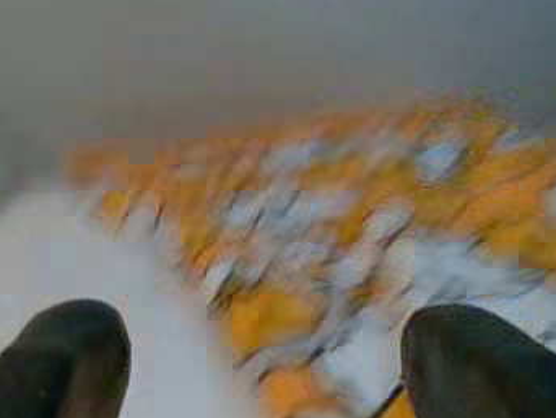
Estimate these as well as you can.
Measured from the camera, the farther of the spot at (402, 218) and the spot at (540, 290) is the spot at (402, 218).
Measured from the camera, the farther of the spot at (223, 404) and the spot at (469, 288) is the spot at (469, 288).
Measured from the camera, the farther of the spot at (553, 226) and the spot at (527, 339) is the spot at (553, 226).
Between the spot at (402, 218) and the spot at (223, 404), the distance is 38.1 centimetres.
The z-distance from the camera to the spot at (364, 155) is 104.9 centimetres.
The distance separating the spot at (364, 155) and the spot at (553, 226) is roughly 36.4 centimetres.
